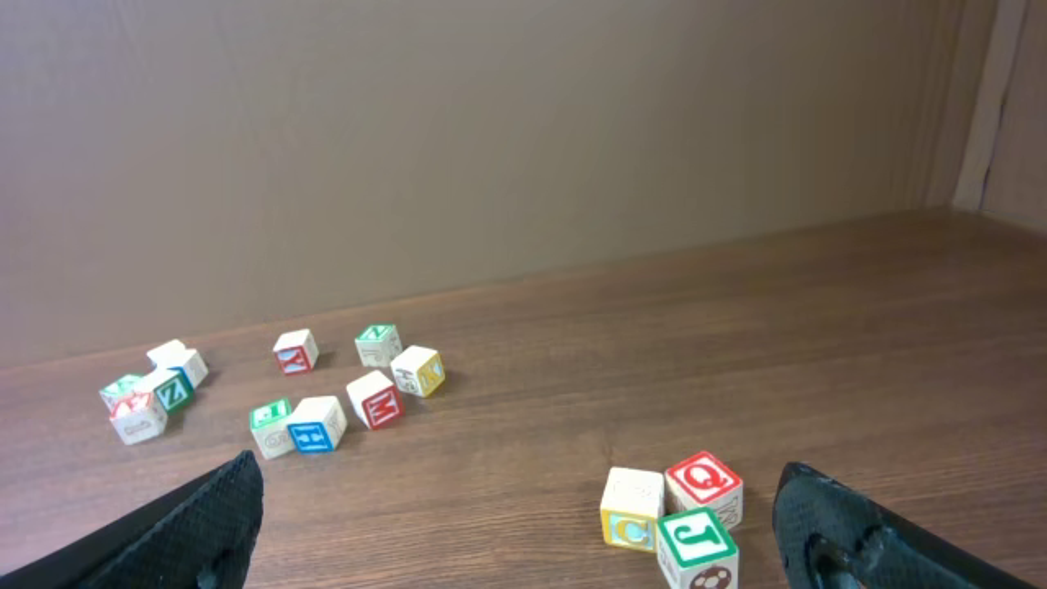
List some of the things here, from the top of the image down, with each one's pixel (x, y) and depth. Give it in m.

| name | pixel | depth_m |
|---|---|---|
| alphabet letter block | [378, 346] | 0.493 |
| alphabet letter block | [296, 352] | 0.509 |
| alphabet letter block | [159, 355] | 0.535 |
| alphabet letter block | [187, 362] | 0.517 |
| alphabet letter block | [417, 370] | 0.435 |
| alphabet letter block | [174, 391] | 0.492 |
| alphabet letter block | [110, 395] | 0.480 |
| alphabet letter block | [375, 400] | 0.412 |
| alphabet letter block | [136, 418] | 0.447 |
| alphabet letter block | [269, 422] | 0.399 |
| alphabet letter block | [318, 424] | 0.393 |
| alphabet letter block | [700, 480] | 0.286 |
| alphabet letter block | [632, 499] | 0.280 |
| alphabet letter block | [696, 550] | 0.248 |

